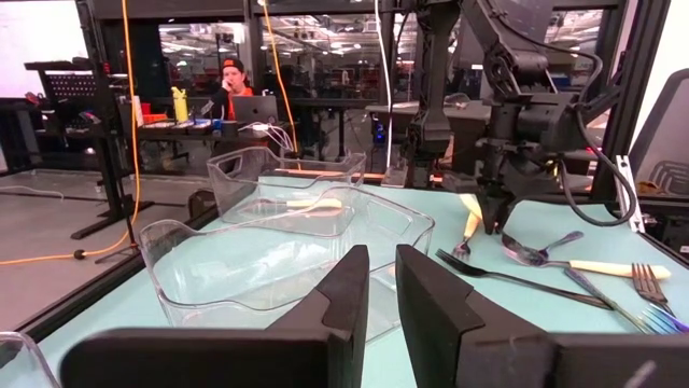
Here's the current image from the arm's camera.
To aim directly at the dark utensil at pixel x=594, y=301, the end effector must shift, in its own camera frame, down.
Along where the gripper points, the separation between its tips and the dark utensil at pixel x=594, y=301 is 237 mm.
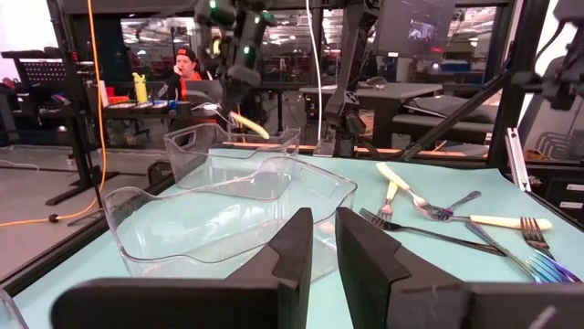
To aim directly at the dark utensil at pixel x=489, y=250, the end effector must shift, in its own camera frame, down.
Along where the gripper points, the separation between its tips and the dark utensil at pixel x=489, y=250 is 246 mm.
